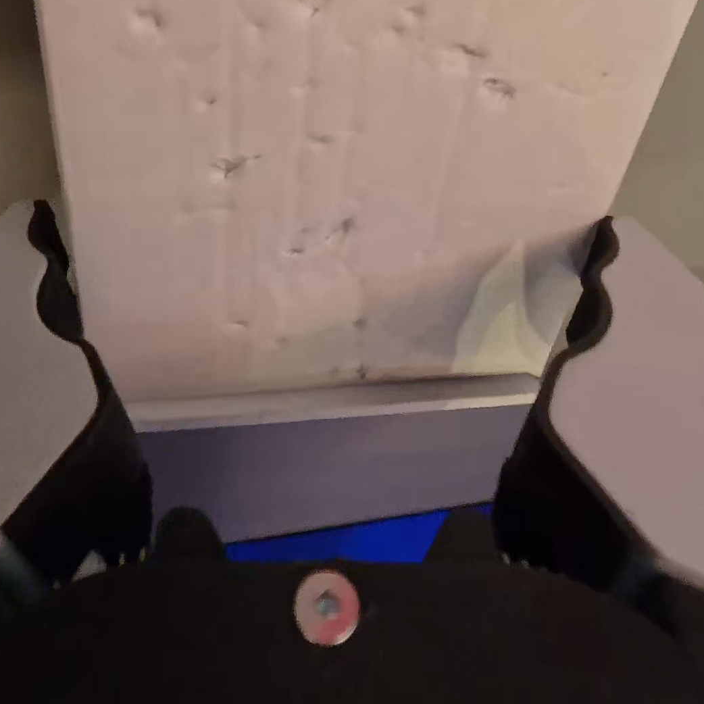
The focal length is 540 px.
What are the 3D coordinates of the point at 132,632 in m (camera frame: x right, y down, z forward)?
(-0.019, 0.023, 0.053)

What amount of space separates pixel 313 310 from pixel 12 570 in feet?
0.21

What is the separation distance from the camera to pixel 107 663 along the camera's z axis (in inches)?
2.02

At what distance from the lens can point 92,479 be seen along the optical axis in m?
0.07

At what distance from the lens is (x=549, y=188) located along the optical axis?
104 millimetres

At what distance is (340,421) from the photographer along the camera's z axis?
0.22 meters

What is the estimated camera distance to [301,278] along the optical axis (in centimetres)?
10.6

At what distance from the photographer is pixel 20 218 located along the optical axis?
0.10m

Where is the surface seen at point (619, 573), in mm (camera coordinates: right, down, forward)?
(29, 23, 69)

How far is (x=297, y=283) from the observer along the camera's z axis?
0.349 ft

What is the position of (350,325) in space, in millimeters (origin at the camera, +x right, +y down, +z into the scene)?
(-1, -7, 117)

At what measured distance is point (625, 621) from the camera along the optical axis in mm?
57

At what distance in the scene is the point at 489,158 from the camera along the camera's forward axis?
0.317 feet
